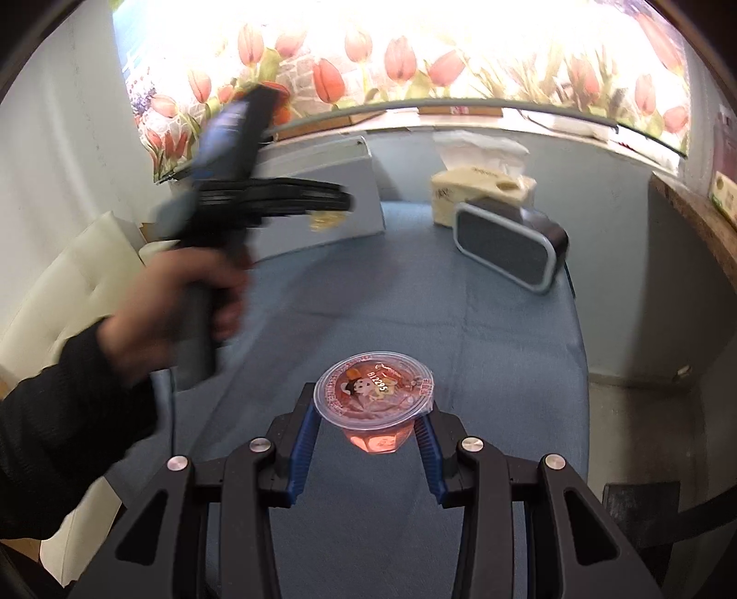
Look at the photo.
**Less than 50 centimeters between the lens and the table at (516, 332)? Return a boolean.**
true

**Less than 25 centimeters between the lens and the red jelly cup at (374, 406)? Return a boolean.**
true

**Less than 10 centimeters between the lens and the point at (190, 433)? Return a boolean.**
false

**Less than 16 centimeters between the lens and the point at (371, 337)? Return a boolean.**
false

